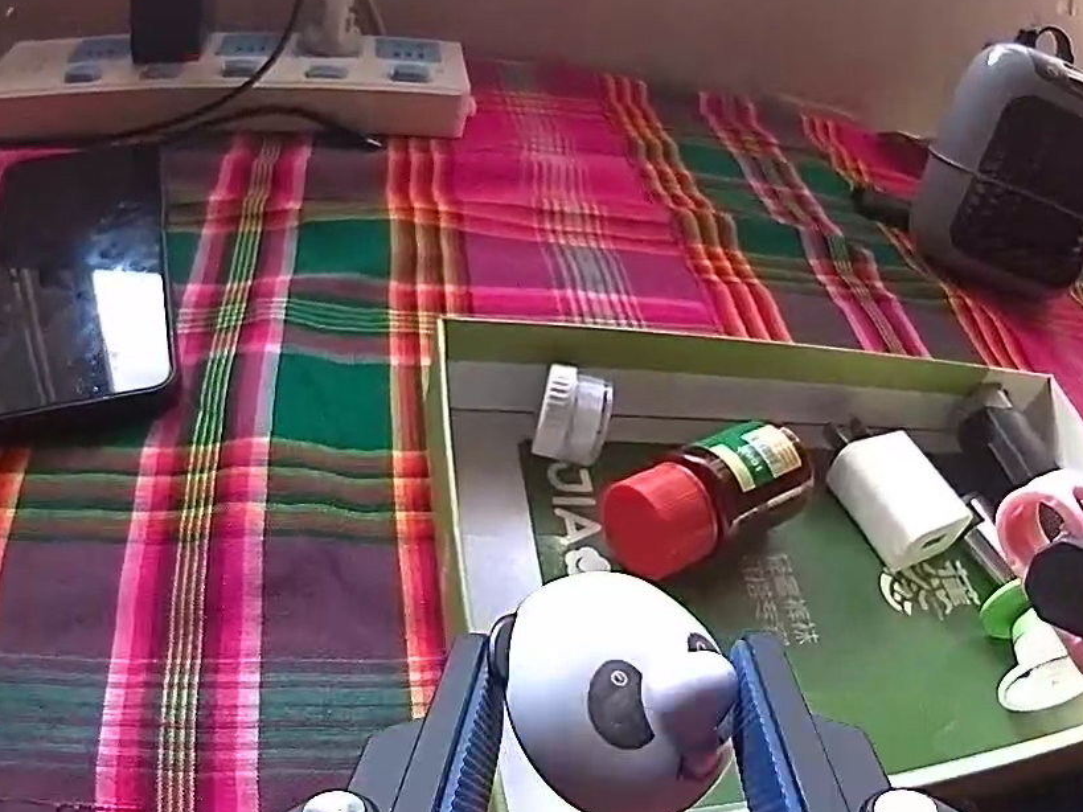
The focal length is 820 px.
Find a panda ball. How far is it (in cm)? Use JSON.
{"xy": [622, 690], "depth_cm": 10.7}
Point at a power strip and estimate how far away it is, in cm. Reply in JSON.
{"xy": [409, 87], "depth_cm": 34.9}
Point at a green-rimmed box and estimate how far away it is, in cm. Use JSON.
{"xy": [893, 655], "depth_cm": 22.4}
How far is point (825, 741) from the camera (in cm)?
9.1
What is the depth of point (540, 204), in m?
0.346
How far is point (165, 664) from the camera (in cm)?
16.9
